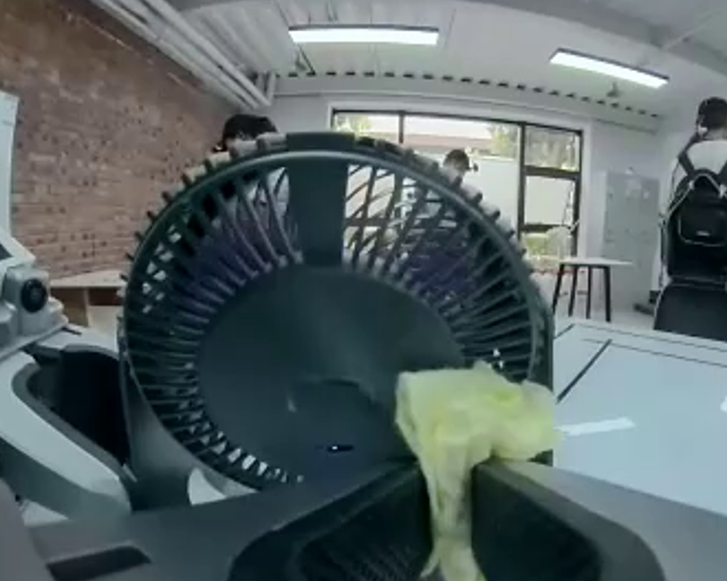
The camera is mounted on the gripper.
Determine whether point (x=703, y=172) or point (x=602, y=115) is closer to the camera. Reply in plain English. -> Looking at point (x=703, y=172) and point (x=602, y=115), what sits nearer the lens is point (x=703, y=172).
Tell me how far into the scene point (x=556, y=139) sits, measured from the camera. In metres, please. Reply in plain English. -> The distance between the lens and point (x=556, y=139) is 3.66 meters.
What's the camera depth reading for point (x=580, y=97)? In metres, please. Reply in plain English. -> Point (x=580, y=97) appears at a camera distance of 3.38 meters.
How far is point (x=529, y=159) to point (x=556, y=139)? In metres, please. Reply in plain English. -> In the real scene, point (x=529, y=159) and point (x=556, y=139) are separated by 0.48 meters, point to point.
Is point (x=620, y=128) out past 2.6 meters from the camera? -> yep
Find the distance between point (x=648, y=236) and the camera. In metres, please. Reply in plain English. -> The camera is separated from point (x=648, y=236) by 3.31 meters.
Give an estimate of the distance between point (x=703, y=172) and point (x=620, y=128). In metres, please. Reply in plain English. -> The real-world distance between point (x=703, y=172) and point (x=620, y=128) is approximately 3.79 meters.
